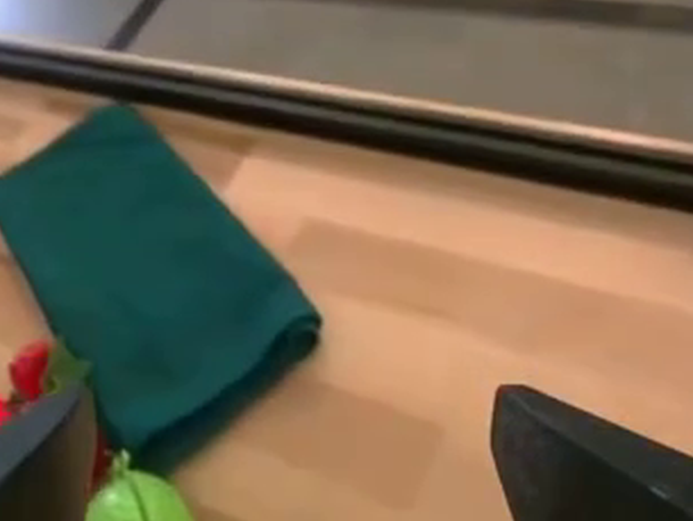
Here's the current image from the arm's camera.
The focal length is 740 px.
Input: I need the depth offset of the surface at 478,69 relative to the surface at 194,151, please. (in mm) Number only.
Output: 1179
